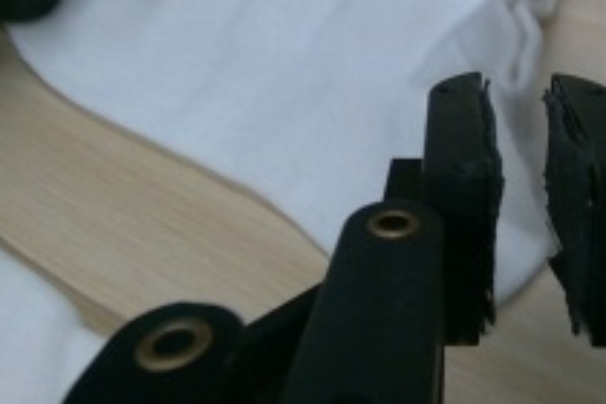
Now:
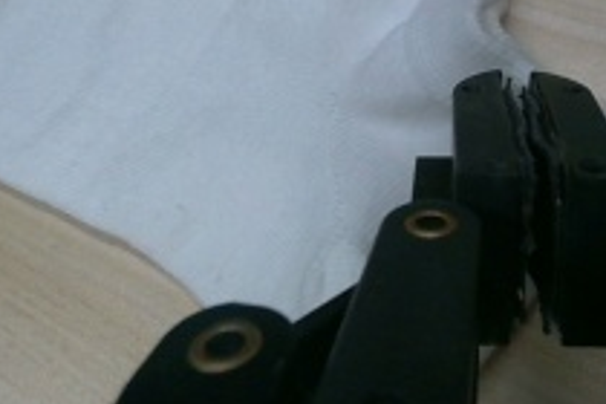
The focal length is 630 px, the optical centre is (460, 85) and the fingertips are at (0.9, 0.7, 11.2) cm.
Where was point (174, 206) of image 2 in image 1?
[287, 162]
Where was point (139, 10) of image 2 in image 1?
[258, 12]
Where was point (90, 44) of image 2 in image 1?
[219, 40]
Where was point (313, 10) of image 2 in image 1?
[395, 15]
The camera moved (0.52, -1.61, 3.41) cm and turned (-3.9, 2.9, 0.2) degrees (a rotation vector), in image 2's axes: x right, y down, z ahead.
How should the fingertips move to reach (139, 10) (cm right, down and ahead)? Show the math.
Same point in image 1: (258, 12)
Lens distortion: small
Corrected for the turn = (258, 12) rotated by (3.9, -2.9, -0.2) degrees = (220, -33)
Shift in x = 220 - 139 = 81 px
Pixels from centre = 220 - 460 = -240 px
Depth = (focal length * move right - pixels from centre * move ahead) / shift = (630 * 0.52 - (-240) * 3.41) / 81 = (327.6 - (-818.4)) / 81 = 1146 / 81 = 14.1 cm
Right of the camera = (x - centre x) * depth / focal length = (139 - 460) * 14.1 / 630 = -7.2 cm
Down from the camera = (y - centre y) * depth / focal length = (10 - 85) * 14.1 / 630 = -1.7 cm
From the fingertips = (right, down, depth) - fingertips = (-7.2, -1.7, 14.1) - (0.9, 0.7, 11.2) = (-8.1, -2.4, 2.9) cm
Between the fingers? no
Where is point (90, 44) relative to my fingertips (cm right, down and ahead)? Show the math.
Same point in image 1: (219, 40)
Lens distortion: small
Corrected for the turn = (219, 40) rotated by (3.9, -2.9, -0.2) degrees = (180, -4)
Shift in x = 180 - 90 = 90 px
Pixels from centre = 180 - 460 = -280 px
Depth = (focal length * move right - pixels from centre * move ahead) / shift = (630 * 0.52 - (-280) * 3.41) / 90 = (327.6 - (-954.8)) / 90 = 1282.4 / 90 = 14.2 cm
Right of the camera = (x - centre x) * depth / focal length = (90 - 460) * 14.2 / 630 = -8.3 cm
Down from the camera = (y - centre y) * depth / focal length = (44 - 85) * 14.2 / 630 = -0.9 cm
From the fingertips = (right, down, depth) - fingertips = (-8.3, -0.9, 14.2) - (0.9, 0.7, 11.2) = (-9.2, -1.6, 3.0) cm
Between the fingers? no
